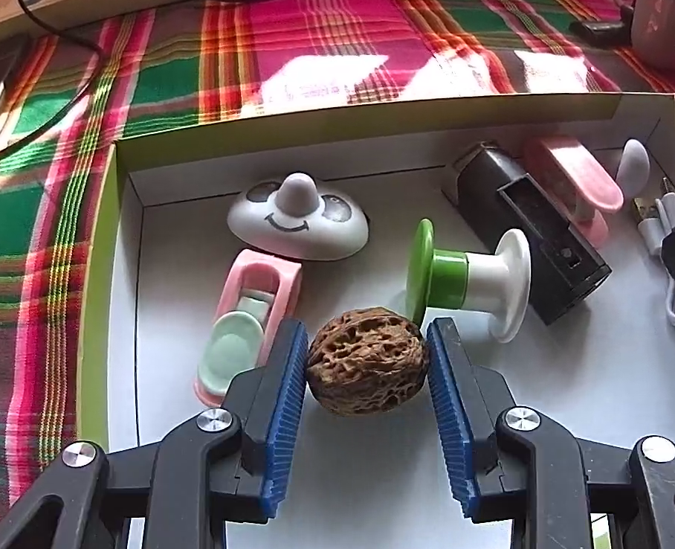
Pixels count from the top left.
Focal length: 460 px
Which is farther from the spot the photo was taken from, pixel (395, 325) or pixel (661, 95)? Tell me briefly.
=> Farther: pixel (661, 95)
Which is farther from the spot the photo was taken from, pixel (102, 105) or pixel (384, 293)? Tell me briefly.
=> Farther: pixel (102, 105)
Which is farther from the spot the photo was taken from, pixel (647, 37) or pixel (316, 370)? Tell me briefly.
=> Farther: pixel (647, 37)
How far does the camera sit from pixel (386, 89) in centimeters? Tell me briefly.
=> 20.2cm from the camera.
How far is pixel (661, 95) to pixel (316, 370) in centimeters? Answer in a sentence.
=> That's roughly 18.9cm.
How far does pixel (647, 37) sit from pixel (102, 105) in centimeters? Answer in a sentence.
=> I get 33.1cm.
